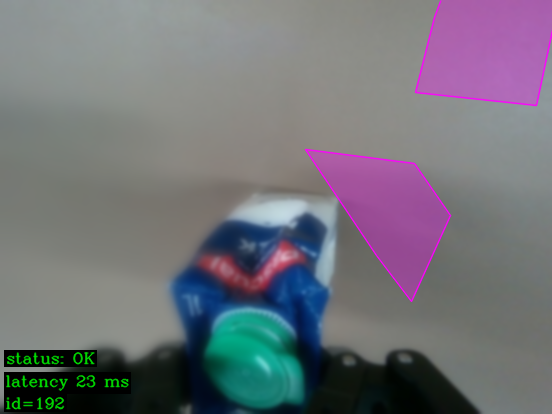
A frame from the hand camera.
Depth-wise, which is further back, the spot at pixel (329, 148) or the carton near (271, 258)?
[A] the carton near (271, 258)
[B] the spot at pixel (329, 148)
B

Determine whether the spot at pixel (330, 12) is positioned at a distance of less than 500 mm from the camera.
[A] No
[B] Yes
B

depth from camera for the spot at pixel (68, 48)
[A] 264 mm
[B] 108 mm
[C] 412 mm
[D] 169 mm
A

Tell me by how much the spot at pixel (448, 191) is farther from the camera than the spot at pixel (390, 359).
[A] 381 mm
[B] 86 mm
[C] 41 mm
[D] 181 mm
D

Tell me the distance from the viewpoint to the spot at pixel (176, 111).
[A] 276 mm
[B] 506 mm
A

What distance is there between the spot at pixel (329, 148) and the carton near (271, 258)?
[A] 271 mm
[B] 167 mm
B

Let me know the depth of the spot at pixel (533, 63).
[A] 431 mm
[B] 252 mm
B

